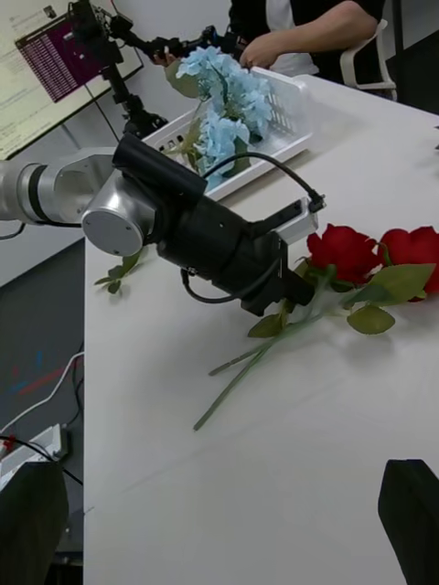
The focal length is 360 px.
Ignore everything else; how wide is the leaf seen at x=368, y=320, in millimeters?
About 37 mm across.
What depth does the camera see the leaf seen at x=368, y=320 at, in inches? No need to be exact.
Depth: 15 in.
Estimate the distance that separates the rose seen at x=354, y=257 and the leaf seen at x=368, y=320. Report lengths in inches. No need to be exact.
It's about 3 in.
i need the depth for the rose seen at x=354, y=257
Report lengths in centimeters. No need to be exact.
It's roughly 42 cm from the lens.
